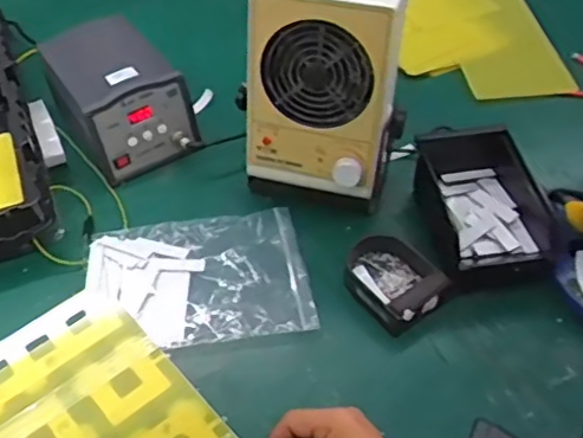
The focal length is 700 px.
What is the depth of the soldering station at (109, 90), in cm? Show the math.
Edges: (89, 21), (153, 168)
Actual size ≈ 20.2 cm
Size in pixels = √((153 − 89)² + (168 − 21)²) = 160 px
Distance = focal length × actual size ÷ size in pixels = 700 × 20.2 ÷ 160 = 88.4 cm
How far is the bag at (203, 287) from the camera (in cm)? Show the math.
Edges: (86, 288), (304, 260)
Actual size ≈ 23.7 cm
Size in pixels = √((304 − 86)² + (288 − 260)²) = 220 px
Distance = focal length × actual size ÷ size in pixels = 700 × 23.7 ÷ 220 = 75.4 cm
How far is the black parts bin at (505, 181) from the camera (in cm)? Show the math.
Edges: (446, 129), (512, 283)
Actual size ≈ 18.3 cm
Size in pixels = √((512 − 446)² + (283 − 129)²) = 168 px
Distance = focal length × actual size ÷ size in pixels = 700 × 18.3 ÷ 168 = 76.2 cm
